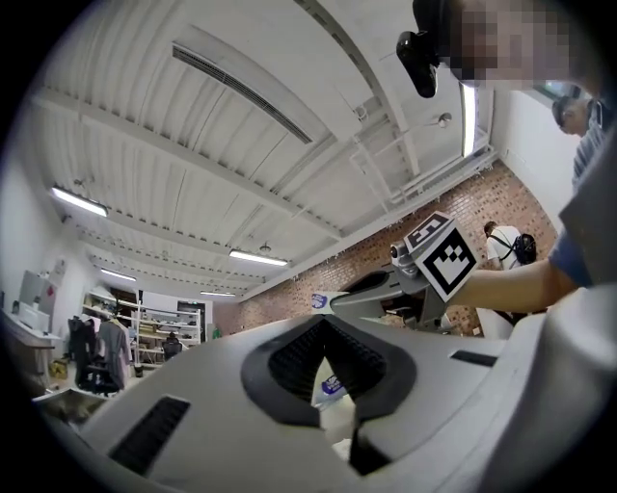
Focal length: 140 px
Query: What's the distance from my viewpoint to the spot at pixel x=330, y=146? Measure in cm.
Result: The range from the camera to the spot at pixel x=330, y=146 is 140.4 centimetres.
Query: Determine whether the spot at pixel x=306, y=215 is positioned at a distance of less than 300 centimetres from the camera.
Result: yes
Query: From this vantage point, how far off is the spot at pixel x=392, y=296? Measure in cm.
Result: The spot at pixel x=392, y=296 has a depth from the camera of 14.5 centimetres.
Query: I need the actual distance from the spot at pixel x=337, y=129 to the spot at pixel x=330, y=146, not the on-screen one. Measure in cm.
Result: The segment joining the spot at pixel x=337, y=129 and the spot at pixel x=330, y=146 has a length of 41.7 centimetres.
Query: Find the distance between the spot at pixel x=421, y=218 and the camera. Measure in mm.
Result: The spot at pixel x=421, y=218 is at a depth of 1997 millimetres.
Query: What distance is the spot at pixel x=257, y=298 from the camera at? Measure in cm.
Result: From where the picture was taken, the spot at pixel x=257, y=298 is about 395.8 centimetres away.
